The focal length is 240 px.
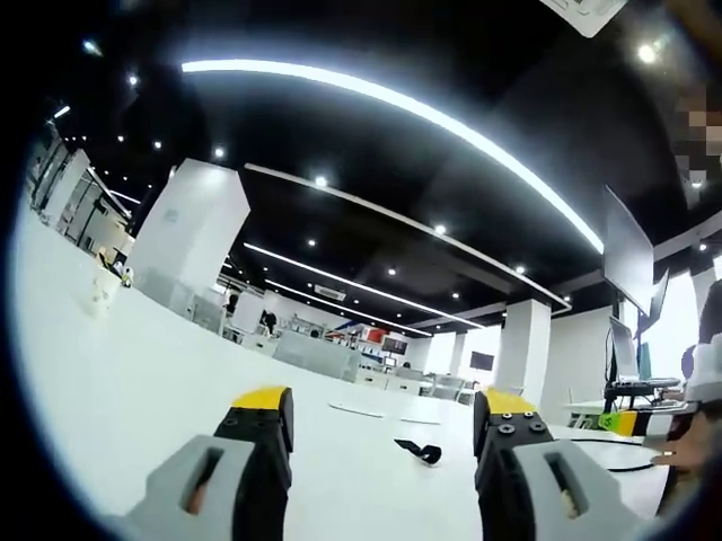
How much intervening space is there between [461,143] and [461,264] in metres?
2.263

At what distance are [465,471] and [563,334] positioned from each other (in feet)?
18.482

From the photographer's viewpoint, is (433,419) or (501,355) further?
(501,355)

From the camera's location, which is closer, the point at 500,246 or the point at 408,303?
the point at 500,246

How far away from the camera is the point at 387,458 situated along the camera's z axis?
24.8cm

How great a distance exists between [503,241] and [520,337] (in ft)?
6.273

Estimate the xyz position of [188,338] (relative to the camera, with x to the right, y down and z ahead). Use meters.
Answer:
(-0.576, 0.185, 0.524)

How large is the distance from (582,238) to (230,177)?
482.8cm

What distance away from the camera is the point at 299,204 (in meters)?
3.579

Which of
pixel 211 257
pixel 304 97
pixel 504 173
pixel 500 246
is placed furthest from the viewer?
pixel 500 246

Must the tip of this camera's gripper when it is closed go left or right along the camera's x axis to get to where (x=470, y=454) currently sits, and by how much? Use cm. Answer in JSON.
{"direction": "right", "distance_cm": 15.3}

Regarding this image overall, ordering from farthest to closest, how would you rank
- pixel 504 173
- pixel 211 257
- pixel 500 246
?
pixel 500 246 → pixel 211 257 → pixel 504 173

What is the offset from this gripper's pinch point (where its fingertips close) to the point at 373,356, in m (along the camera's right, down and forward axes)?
(-0.148, 1.757, 5.065)

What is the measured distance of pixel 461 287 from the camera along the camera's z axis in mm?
4810

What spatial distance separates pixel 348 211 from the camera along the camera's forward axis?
3.500m

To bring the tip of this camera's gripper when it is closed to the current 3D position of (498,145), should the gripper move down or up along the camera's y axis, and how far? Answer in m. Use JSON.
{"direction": "up", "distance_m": 1.100}

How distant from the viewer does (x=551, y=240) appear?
2.773 metres

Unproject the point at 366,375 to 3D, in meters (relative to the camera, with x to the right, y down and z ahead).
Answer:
(-0.154, 1.044, 2.360)

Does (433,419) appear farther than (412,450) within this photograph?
Yes

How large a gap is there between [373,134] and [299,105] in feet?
2.944

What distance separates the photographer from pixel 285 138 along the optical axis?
2.399 metres

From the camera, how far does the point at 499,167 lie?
2131mm

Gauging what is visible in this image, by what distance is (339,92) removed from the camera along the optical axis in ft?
5.827

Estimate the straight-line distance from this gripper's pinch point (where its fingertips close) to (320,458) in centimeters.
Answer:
18.3

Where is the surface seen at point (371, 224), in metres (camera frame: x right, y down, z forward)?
(-0.138, -0.810, 3.640)

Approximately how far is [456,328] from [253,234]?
18.196 ft

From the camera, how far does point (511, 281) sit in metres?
3.957
